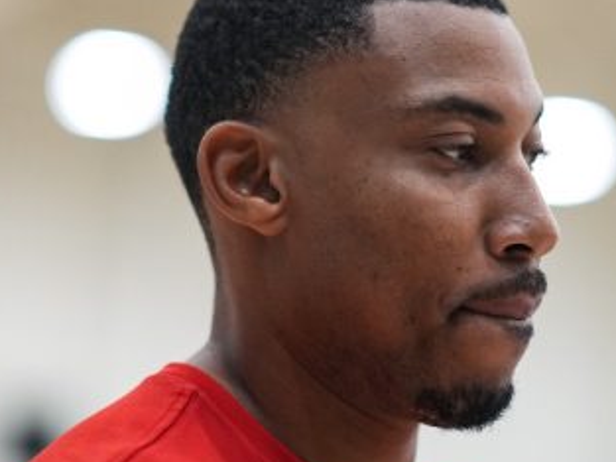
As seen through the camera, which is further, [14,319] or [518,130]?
[14,319]

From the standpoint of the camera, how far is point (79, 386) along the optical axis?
13.3 feet

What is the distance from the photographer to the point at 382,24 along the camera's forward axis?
1.33m

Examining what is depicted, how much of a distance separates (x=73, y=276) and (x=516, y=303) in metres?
2.94

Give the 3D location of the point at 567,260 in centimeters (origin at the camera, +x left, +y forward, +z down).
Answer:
(-75, 464, 9)

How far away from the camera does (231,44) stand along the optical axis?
1.40m

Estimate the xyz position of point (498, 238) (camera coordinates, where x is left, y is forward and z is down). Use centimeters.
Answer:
(-15, 128, 1)

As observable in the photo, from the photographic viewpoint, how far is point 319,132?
1.31 meters

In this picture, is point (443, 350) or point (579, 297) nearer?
point (443, 350)

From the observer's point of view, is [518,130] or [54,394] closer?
[518,130]

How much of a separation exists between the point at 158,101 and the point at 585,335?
1410 millimetres

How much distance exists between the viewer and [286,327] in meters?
1.33

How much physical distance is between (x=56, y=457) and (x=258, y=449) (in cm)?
17

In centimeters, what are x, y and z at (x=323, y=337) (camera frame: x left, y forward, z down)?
(-1, 131, 9)

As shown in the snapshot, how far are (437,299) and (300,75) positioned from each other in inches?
8.8

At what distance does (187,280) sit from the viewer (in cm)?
424

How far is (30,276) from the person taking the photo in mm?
4064

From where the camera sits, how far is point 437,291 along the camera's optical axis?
1.27m

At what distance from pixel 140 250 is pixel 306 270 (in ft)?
9.69

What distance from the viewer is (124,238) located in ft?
13.8

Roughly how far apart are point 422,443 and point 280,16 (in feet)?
9.73
